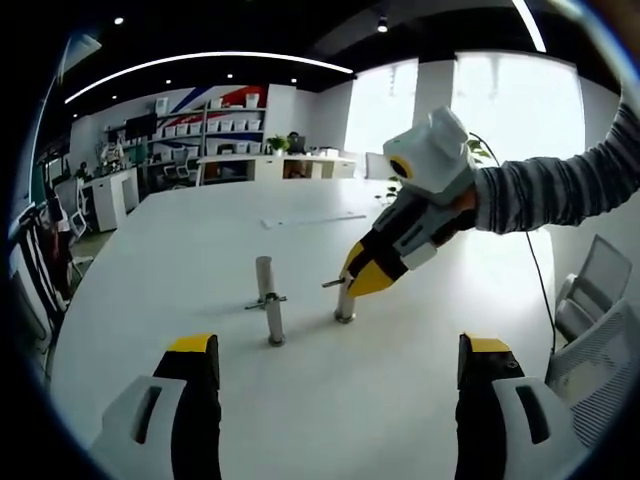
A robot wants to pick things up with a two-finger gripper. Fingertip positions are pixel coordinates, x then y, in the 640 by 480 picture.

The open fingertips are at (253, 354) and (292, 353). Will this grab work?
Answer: No

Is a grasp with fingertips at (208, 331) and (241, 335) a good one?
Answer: No

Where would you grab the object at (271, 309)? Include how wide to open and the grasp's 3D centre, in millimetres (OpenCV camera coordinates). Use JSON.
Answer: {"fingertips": [[258, 318], [296, 321]], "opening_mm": 37, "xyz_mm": [-54, 72, 189]}

